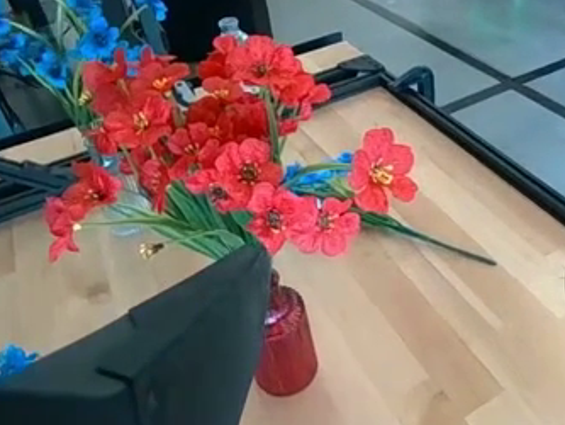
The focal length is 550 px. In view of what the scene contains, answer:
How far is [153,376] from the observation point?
0.064m

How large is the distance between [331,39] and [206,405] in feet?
3.407

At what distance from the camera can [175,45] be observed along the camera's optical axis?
2849 mm

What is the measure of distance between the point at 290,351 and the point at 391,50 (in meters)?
2.471

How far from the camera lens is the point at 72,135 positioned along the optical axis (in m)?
0.934

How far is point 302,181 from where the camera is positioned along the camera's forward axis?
11.14 inches

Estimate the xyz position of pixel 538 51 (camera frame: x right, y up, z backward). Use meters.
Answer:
(1.237, 0.775, -2.461)

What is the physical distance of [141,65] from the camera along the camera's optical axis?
35.2 centimetres

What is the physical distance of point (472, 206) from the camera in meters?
0.647

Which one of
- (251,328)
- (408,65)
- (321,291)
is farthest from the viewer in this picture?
(408,65)

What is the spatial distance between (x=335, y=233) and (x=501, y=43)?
8.755ft

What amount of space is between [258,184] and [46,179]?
1.962ft

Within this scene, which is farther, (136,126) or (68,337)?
(68,337)

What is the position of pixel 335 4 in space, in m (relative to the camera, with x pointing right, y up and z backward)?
(0.316, 1.250, -3.225)

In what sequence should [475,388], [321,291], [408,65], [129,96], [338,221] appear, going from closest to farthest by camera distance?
[338,221], [129,96], [475,388], [321,291], [408,65]

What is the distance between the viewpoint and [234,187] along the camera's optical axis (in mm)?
275

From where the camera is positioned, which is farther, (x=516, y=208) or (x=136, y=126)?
(x=516, y=208)

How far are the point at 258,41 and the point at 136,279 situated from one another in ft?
1.431

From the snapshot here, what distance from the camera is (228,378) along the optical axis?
3.35 inches

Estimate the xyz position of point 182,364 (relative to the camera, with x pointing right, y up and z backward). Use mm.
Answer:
(-12, -18, -70)

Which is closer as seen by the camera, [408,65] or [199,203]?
[199,203]

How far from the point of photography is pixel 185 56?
288.2cm

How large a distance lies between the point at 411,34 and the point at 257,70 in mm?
2747
